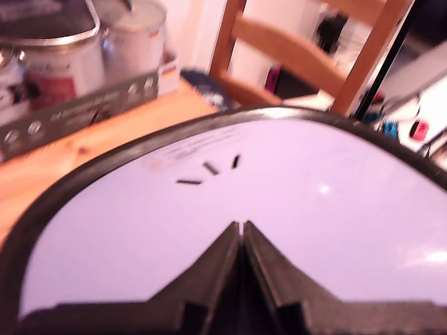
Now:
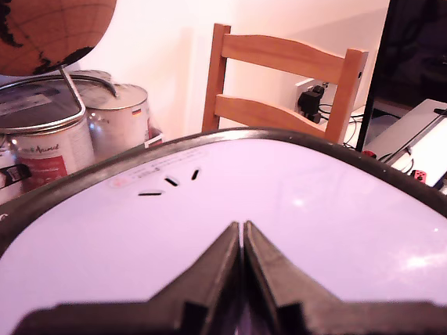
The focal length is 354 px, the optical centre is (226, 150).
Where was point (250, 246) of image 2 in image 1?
on the gripper
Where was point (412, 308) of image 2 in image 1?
on the gripper
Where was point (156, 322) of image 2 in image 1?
on the gripper
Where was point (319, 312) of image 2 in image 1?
on the gripper
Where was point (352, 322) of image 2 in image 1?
on the gripper
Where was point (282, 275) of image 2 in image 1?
on the gripper
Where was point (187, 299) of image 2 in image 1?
on the gripper
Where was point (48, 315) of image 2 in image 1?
on the gripper
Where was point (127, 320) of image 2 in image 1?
on the gripper
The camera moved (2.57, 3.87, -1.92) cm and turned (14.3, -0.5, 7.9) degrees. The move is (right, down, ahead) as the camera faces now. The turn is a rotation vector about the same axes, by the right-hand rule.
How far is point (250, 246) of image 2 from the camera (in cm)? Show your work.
Same point in image 1: it moves with the camera, so can't triangulate
Depth by eye: about 10.9 cm
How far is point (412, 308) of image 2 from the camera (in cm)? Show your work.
Same point in image 1: it moves with the camera, so can't triangulate
Depth by eye: about 5.5 cm
